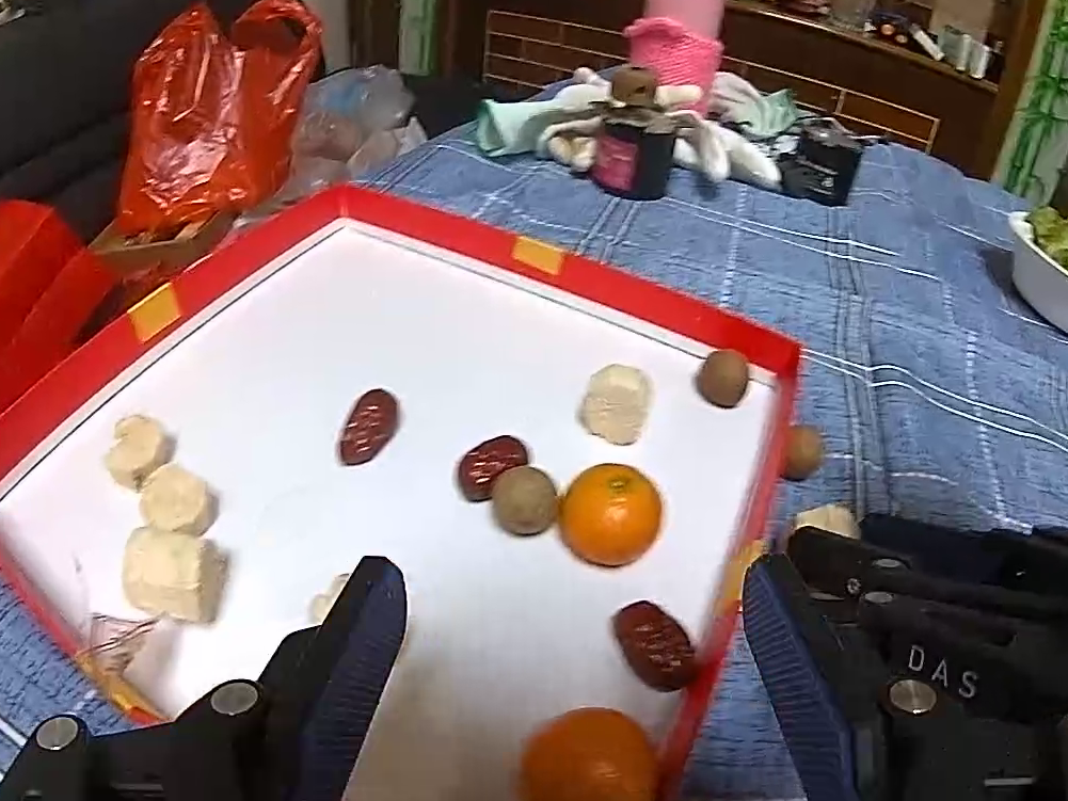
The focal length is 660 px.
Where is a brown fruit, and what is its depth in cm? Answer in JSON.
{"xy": [525, 495], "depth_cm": 20.7}
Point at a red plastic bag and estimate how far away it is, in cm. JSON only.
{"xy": [217, 105], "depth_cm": 70.8}
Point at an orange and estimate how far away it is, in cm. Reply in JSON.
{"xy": [590, 769], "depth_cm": 13.3}
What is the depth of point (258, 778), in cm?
6.2
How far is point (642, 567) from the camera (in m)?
0.213
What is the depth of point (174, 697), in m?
0.151
